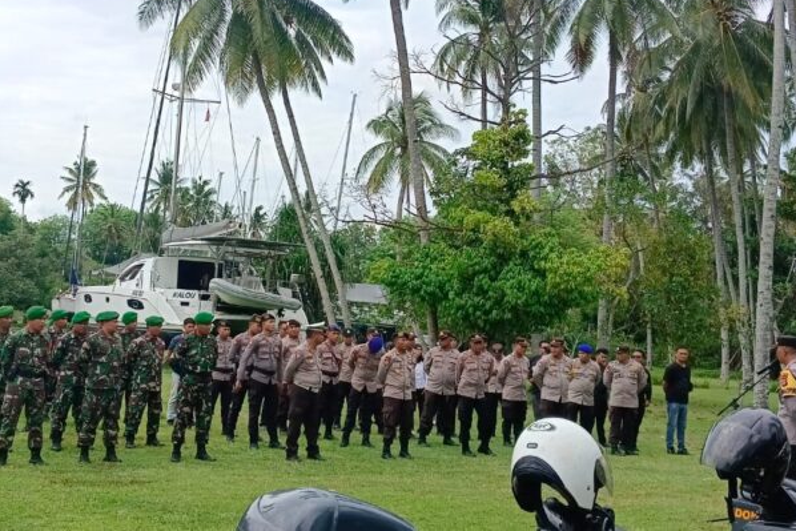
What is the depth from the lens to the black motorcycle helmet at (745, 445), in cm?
393.4
